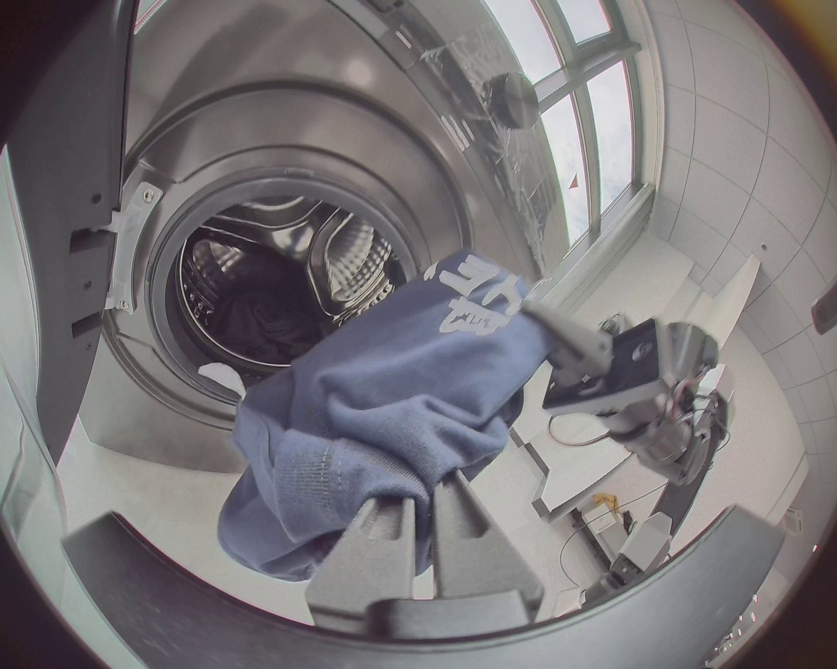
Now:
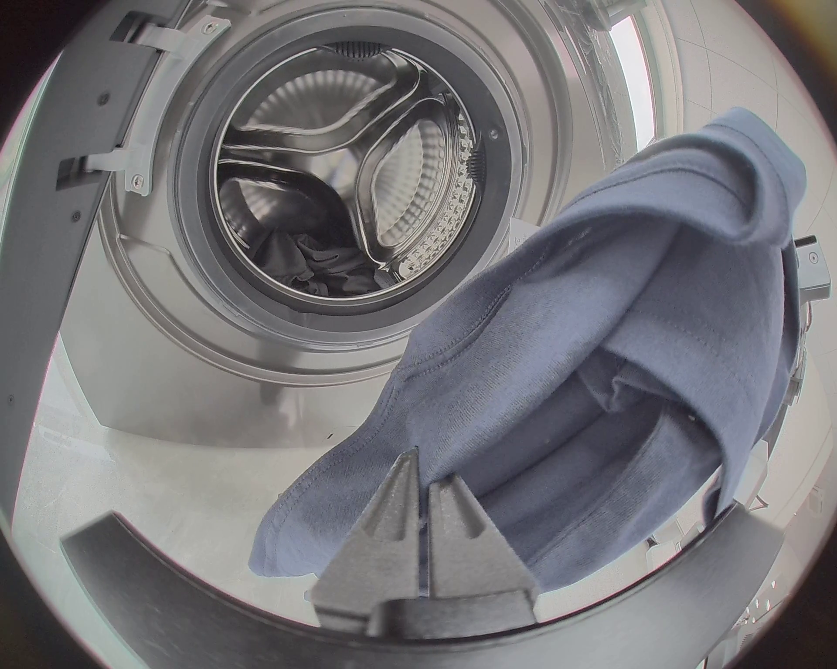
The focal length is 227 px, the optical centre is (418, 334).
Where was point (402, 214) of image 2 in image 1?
[353, 275]
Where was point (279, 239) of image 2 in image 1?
[238, 308]
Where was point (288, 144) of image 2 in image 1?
[250, 218]
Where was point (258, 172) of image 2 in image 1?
[226, 240]
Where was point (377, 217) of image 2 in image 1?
[331, 277]
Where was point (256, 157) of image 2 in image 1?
[224, 226]
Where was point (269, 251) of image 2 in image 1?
[230, 319]
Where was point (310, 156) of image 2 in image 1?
[268, 230]
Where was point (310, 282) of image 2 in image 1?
[262, 345]
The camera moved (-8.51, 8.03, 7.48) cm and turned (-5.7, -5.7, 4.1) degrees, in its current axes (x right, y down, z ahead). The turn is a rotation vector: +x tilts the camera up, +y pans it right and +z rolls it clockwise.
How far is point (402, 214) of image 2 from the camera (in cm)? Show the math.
Match in image 1: (353, 275)
Lens distortion: too large to triangulate
Depth by eye ≈ 47.4 cm
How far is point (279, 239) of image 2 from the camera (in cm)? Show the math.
Match in image 1: (238, 308)
Lens distortion: too large to triangulate
Depth by eye ≈ 29.0 cm
